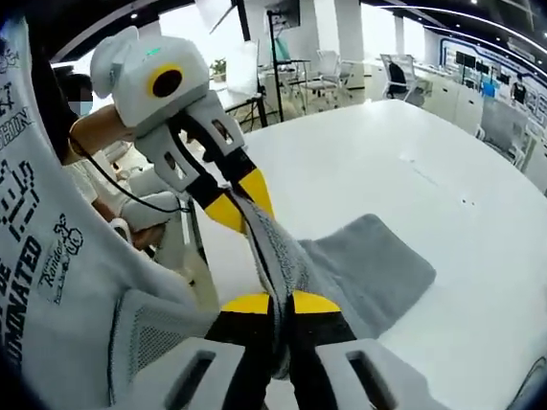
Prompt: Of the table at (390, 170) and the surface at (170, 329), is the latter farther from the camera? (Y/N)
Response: N

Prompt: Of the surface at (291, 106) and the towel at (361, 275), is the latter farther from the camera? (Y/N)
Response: N

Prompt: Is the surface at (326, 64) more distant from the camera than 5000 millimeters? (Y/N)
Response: N

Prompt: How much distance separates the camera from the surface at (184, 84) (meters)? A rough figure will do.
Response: 0.12 meters, roughly.

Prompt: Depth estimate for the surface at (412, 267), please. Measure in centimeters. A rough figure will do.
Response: About 28 centimeters from the camera.

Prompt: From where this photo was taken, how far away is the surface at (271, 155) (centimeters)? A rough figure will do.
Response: Depth: 60 centimeters.

